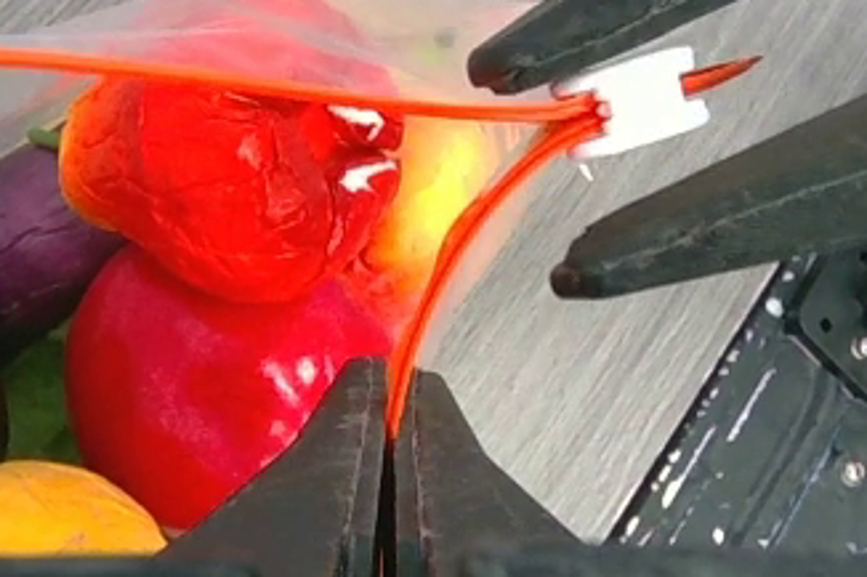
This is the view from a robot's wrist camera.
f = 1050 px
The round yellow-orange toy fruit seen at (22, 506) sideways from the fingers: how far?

6.7 cm left

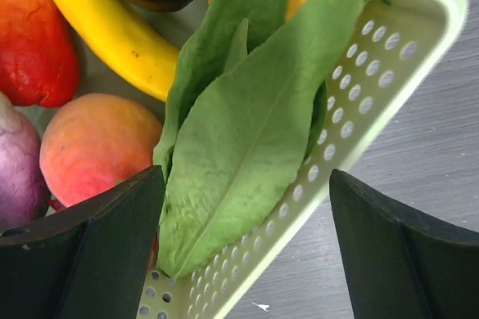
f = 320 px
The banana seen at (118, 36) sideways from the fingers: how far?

6.6 cm left

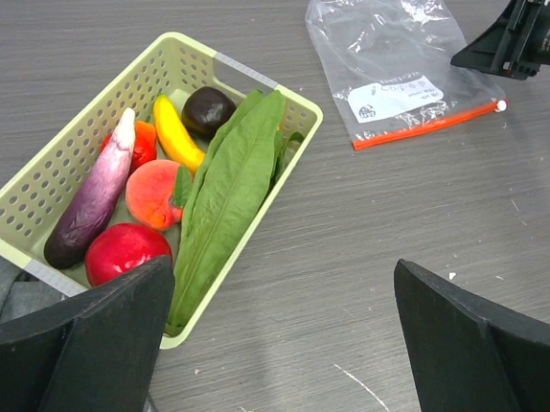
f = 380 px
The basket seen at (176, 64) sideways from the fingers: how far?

13.5 cm left

